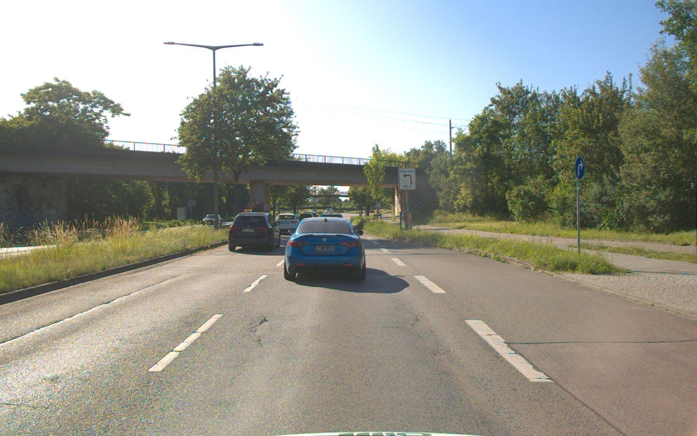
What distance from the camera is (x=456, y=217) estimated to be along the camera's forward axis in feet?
185

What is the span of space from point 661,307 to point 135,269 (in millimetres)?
12778

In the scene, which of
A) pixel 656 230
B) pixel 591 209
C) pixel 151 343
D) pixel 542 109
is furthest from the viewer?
pixel 542 109

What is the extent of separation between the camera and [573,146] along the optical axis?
29.0 meters

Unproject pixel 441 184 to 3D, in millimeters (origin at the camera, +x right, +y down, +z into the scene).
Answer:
(9396, -3088, 63178)

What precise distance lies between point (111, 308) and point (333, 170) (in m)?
53.1

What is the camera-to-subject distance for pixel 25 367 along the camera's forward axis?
5981mm

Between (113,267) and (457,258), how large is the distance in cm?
1092

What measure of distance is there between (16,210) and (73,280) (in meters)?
36.7

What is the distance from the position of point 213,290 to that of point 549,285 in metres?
7.14

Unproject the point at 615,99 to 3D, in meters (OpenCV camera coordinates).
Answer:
(13.52, -5.67, 30.27)

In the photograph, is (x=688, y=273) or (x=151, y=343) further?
(x=688, y=273)

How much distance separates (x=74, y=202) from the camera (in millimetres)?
58648

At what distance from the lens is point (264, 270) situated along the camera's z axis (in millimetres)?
16158

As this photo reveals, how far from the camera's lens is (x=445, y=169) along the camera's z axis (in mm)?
65667

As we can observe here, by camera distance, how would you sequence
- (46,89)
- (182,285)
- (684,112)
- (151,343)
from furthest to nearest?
(46,89)
(684,112)
(182,285)
(151,343)

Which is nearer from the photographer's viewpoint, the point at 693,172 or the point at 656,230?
the point at 693,172

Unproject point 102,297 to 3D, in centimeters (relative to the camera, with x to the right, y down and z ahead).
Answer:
(-461, 145, 1076)

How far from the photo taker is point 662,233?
24279mm

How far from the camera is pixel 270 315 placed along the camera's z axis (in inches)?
352

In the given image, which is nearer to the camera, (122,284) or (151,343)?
(151,343)

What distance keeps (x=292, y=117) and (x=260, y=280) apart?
28.5 m

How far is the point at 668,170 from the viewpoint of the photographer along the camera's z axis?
2379cm
